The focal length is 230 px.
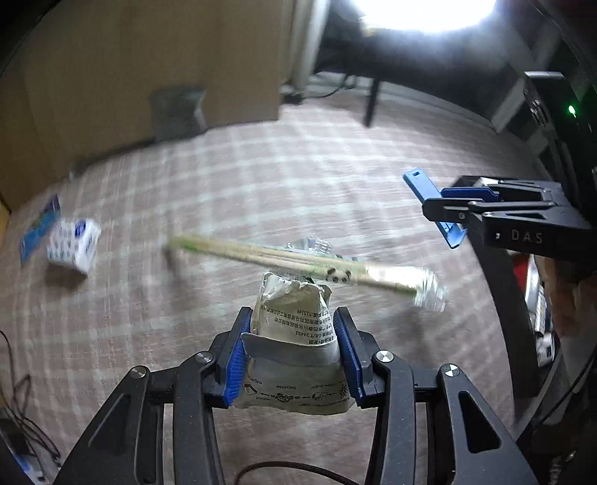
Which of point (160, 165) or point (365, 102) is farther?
point (365, 102)

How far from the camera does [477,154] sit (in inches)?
15.52

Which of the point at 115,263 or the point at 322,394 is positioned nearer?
the point at 322,394

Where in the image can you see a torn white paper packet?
(295, 358)

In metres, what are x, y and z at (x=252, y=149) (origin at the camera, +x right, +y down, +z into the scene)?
(-0.054, -0.128, 0.260)

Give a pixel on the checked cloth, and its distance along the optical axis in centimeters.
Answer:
(261, 179), 24.1 centimeters

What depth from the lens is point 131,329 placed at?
0.156m

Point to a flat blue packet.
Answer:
(39, 228)

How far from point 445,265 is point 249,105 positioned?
32.4cm

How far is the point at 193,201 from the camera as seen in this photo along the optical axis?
21.7cm

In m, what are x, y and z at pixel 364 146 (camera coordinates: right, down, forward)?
(0.100, -0.154, 0.297)

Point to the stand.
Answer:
(429,194)

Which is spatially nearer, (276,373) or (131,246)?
(276,373)

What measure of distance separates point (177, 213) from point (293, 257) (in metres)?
0.148

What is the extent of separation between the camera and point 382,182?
270 mm

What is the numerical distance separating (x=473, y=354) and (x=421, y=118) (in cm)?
47.0

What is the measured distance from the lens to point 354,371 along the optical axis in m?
0.071

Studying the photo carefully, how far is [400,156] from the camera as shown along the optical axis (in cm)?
30.4

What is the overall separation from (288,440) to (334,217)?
0.708 ft

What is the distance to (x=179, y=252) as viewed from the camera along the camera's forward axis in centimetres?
19.3

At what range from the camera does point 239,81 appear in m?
0.227
